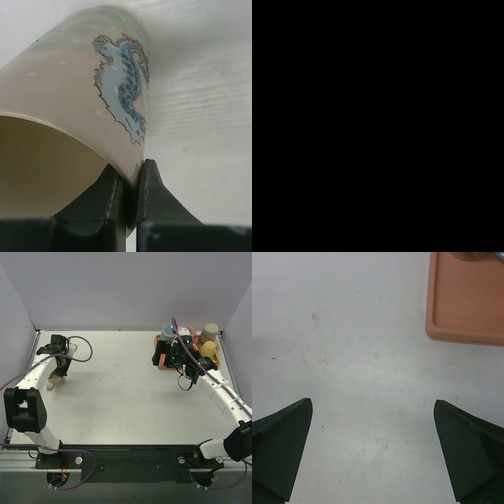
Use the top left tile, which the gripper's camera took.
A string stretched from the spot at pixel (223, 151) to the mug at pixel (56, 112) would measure one hundred eighty-three millimetres.
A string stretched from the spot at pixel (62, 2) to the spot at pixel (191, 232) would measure two hundred thirty-five millimetres.
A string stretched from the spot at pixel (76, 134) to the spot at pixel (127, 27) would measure one hundred twenty-one millimetres.
